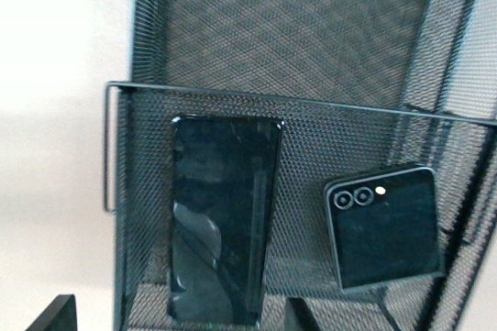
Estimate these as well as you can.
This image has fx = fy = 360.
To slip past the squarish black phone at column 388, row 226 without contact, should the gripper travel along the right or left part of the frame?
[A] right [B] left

B

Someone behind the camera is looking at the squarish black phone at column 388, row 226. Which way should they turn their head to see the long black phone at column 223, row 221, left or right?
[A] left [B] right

A

